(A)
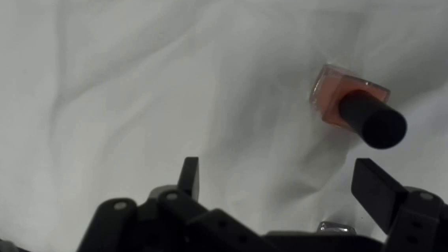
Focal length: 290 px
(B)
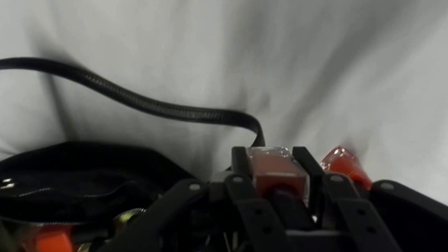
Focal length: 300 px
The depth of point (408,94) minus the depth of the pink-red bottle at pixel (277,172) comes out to 13 centimeters.
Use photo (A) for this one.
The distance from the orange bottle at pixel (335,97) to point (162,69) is 11 centimeters.
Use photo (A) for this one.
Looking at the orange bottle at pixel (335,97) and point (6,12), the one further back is point (6,12).
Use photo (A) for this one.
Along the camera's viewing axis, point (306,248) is 9 centimeters out.
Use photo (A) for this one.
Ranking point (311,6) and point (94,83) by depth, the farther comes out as point (94,83).
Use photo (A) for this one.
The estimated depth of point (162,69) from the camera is 20 centimeters.
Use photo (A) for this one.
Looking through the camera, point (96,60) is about 20 centimeters away.
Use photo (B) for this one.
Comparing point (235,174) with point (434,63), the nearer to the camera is point (235,174).
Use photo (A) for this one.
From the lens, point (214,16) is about 19 centimeters away.
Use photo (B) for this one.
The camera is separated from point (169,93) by 28 centimeters.
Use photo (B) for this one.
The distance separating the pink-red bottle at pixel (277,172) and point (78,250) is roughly 25 centimeters.
